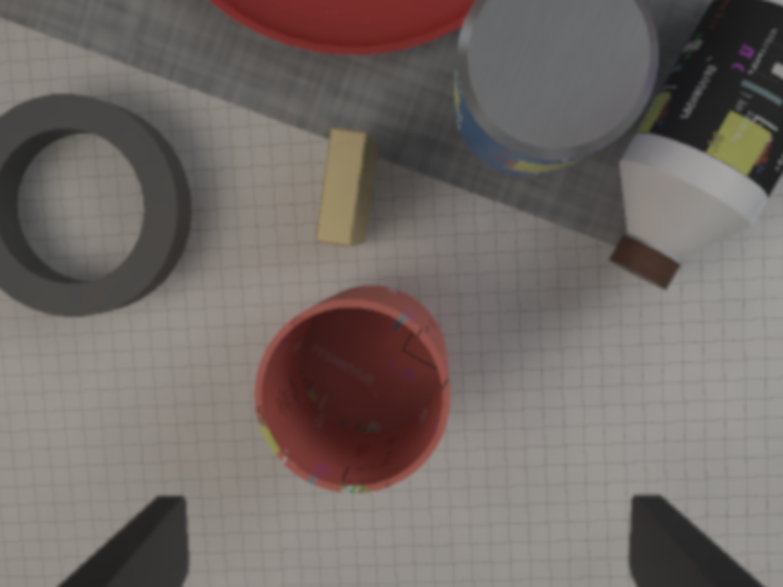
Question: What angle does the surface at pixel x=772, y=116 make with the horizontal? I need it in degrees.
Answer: 16

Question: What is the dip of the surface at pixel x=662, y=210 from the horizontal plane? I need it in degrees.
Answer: 42

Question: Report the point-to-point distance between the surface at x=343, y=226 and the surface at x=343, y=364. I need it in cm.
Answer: 9

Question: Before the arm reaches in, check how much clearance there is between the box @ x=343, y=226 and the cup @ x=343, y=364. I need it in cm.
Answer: 2

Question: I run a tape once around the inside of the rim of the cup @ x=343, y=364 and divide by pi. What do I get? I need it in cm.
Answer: 7

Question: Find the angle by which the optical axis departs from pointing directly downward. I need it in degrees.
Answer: 6

